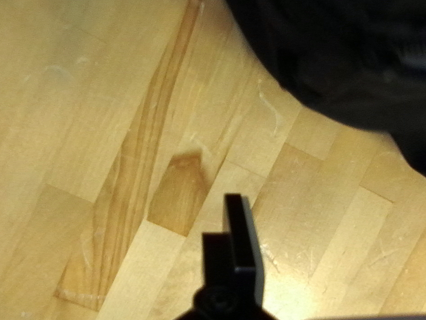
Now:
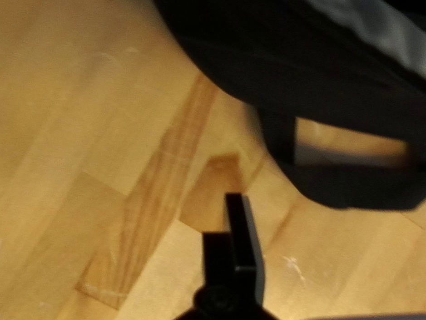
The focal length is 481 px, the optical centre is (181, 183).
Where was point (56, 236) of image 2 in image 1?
[29, 248]
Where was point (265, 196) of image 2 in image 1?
[231, 188]
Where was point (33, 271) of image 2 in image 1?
[12, 283]
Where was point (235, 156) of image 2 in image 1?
[198, 152]
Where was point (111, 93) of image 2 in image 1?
[67, 105]
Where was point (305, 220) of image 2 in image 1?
[273, 206]
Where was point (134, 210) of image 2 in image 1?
[103, 215]
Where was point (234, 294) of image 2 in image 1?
on the gripper
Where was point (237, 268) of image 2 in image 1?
on the gripper
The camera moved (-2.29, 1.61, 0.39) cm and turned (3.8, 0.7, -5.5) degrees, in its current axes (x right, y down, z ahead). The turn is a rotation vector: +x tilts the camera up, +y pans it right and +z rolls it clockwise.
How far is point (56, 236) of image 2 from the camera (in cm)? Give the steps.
Same point in image 1: (29, 248)
Lens distortion: small
With the camera's turn undone = (29, 248) rotated by (-3.8, -0.7, 5.5) degrees = (14, 266)
Parallax in x = 14 - 56 = -42 px
Pixels from centre = 14 - 181 = -167 px
Depth = (focal length * move right - pixels from centre * move ahead) / parallax = (481 * (-2.29) - (-167) * 0.39) / (-42) = (-1101.49 - (-65.13)) / (-42) = -1036.36 / (-42) = 24.7 cm
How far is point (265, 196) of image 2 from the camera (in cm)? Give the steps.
Same point in image 1: (231, 188)
Lens distortion: small
With the camera's turn undone = (231, 188) rotated by (-3.8, -0.7, 5.5) degrees = (223, 224)
Parallax in x = 223 - 265 = -42 px
Pixels from centre = 223 - 181 = 42 px
Depth = (focal length * move right - pixels from centre * move ahead) / parallax = (481 * (-2.29) - 42 * 0.39) / (-42) = (-1101.49 - 16.38) / (-42) = -1117.87 / (-42) = 26.6 cm
